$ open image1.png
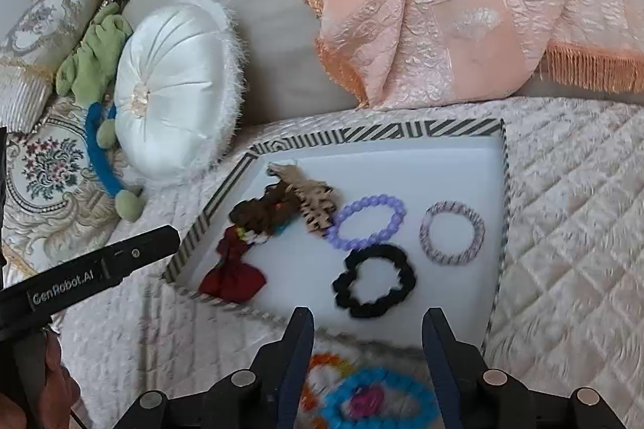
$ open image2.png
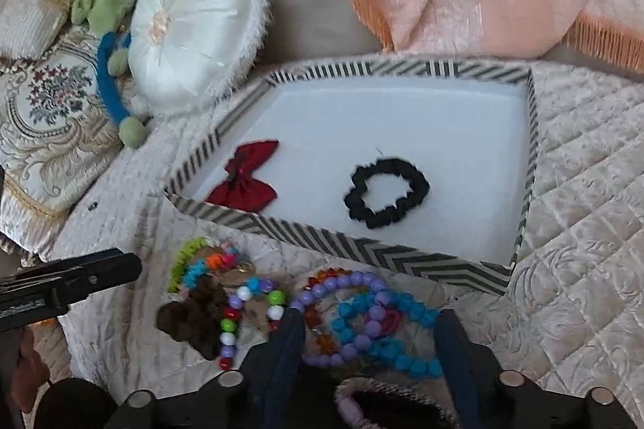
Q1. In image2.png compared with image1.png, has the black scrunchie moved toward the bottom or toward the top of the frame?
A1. toward the top

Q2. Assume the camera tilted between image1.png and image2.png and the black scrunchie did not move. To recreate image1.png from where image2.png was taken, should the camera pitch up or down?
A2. up

